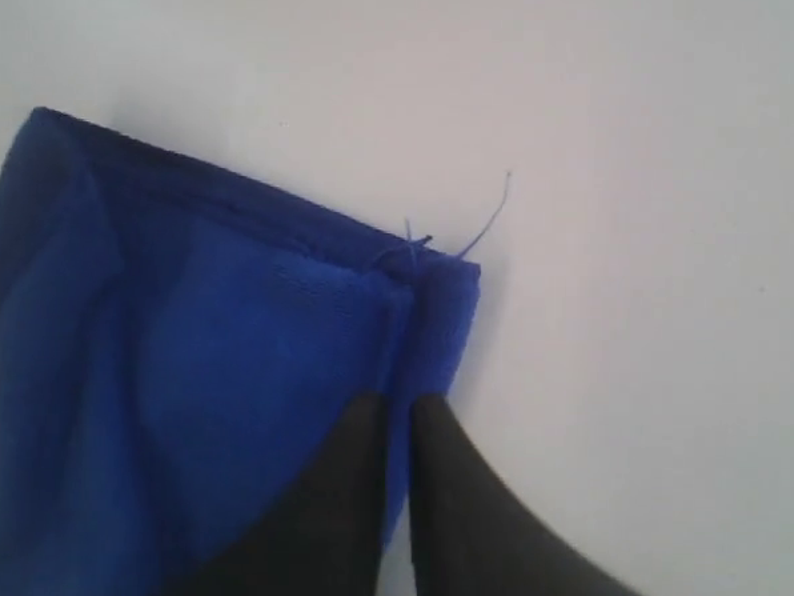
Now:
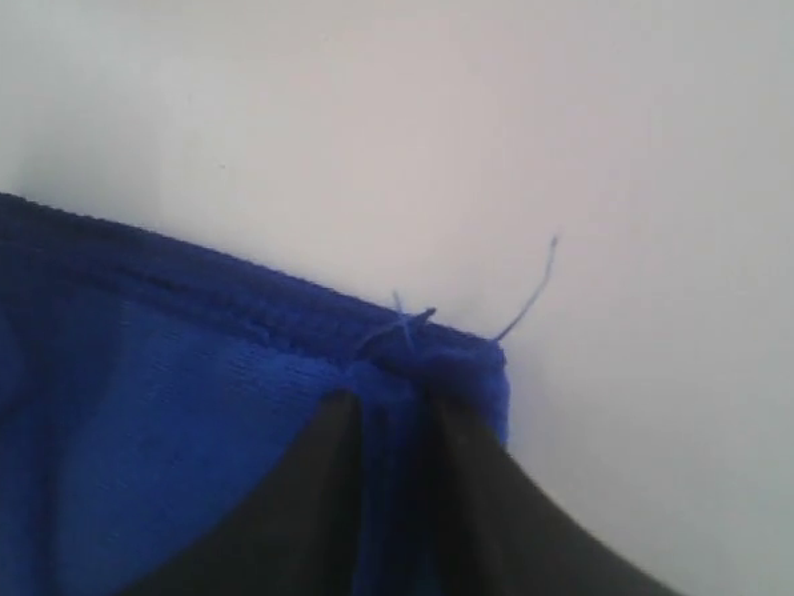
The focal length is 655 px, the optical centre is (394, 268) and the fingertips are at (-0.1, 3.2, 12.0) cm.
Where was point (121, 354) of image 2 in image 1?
[195, 252]
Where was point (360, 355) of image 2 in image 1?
[375, 266]
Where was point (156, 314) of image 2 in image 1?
[223, 224]
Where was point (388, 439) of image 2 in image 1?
[391, 327]
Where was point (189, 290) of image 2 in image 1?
[249, 213]
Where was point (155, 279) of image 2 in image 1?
[222, 202]
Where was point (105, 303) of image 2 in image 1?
[184, 219]
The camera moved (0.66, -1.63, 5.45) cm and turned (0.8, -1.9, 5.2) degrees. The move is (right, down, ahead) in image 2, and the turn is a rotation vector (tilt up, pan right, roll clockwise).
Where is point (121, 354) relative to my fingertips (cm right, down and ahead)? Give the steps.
Same point in image 1: (195, 252)
Lens distortion: small
Corrected for the turn = (195, 252) rotated by (-0.8, 1.9, -5.2) degrees = (218, 278)
Parallax in x = 218 - 121 = 97 px
Pixels from centre = 218 - 394 = -176 px
Depth = (focal length · move right - pixels from centre · move ahead) / parallax = (655 · 0.66 - (-176) · 5.45) / 97 = (432.3 - (-959.2)) / 97 = 1391.5 / 97 = 14.3 cm
Right of the camera = (x - centre x) · depth / focal length = (121 - 394) · 14.3 / 655 = -6.0 cm
Down from the camera = (y - centre y) · depth / focal length = (354 - 268) · 14.3 / 655 = 1.9 cm
Offset = (right, down, depth) - fingertips = (-6.0, 1.9, 14.3) - (-0.1, 3.2, 12.0) = (-5.9, -1.3, 2.3) cm
If I closed now, would that point be between the fingertips? no
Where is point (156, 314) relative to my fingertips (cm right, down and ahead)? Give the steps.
Same point in image 1: (223, 224)
Lens distortion: small
Corrected for the turn = (223, 224) rotated by (-0.8, 1.9, -5.2) degrees = (243, 248)
Parallax in x = 243 - 156 = 87 px
Pixels from centre = 243 - 394 = -151 px
Depth = (focal length · move right - pixels from centre · move ahead) / parallax = (655 · 0.66 - (-151) · 5.45) / 87 = (432.3 - (-822.95)) / 87 = 1255.25 / 87 = 14.4 cm
Right of the camera = (x - centre x) · depth / focal length = (156 - 394) · 14.4 / 655 = -5.2 cm
Down from the camera = (y - centre y) · depth / focal length = (314 - 268) · 14.4 / 655 = 1.0 cm
Offset = (right, down, depth) - fingertips = (-5.2, 1.0, 14.4) - (-0.1, 3.2, 12.0) = (-5.1, -2.2, 2.4) cm
If I closed now, would that point be between the fingertips? no
